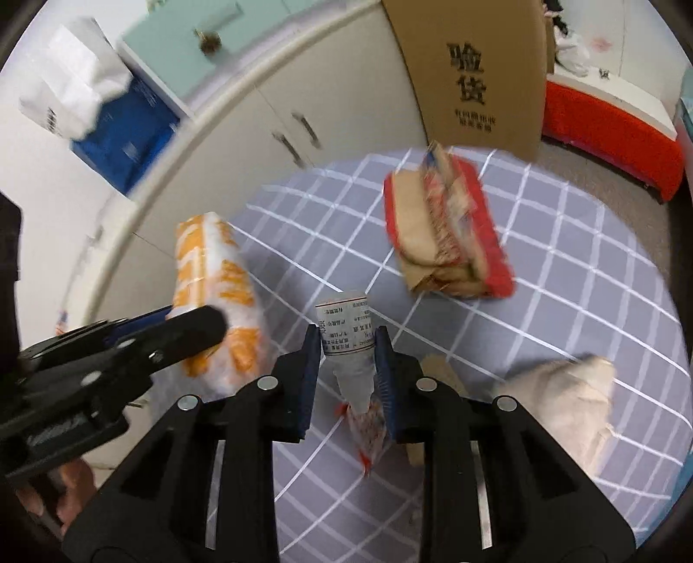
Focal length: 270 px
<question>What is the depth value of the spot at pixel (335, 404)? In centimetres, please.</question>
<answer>Looks like 17.5 cm.</answer>
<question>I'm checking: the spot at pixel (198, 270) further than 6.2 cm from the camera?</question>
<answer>yep</answer>
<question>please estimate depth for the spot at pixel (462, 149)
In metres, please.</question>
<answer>Around 0.223 m.</answer>
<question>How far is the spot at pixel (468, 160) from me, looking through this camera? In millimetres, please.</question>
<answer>Maybe 215 mm.</answer>
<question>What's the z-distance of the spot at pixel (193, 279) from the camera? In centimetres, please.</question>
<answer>Estimated at 11.4 cm.</answer>
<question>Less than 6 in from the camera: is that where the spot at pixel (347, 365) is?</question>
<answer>yep</answer>
